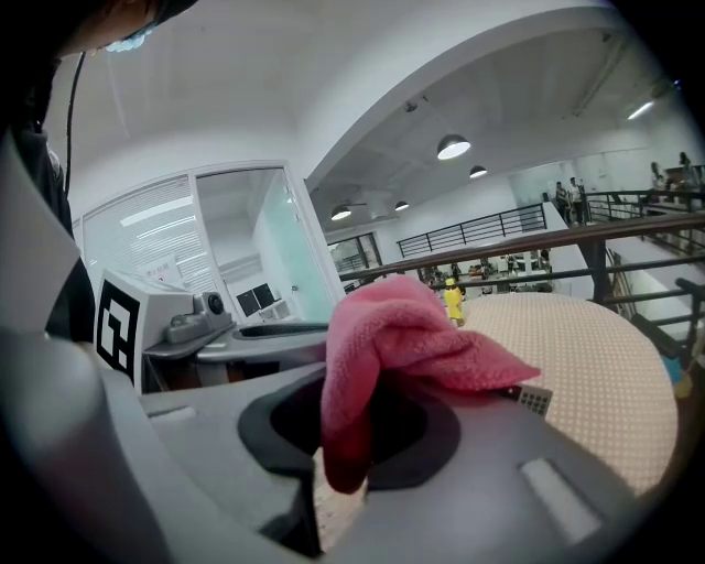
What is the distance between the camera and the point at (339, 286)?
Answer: Approx. 6.6 ft.
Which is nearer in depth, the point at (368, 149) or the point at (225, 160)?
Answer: The point at (225, 160).
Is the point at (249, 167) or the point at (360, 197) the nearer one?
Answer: The point at (249, 167).
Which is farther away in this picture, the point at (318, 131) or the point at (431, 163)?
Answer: The point at (431, 163).
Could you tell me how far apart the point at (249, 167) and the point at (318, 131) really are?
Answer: Approx. 2.8 ft.
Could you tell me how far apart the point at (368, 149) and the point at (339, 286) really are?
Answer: Approx. 13.8 ft.
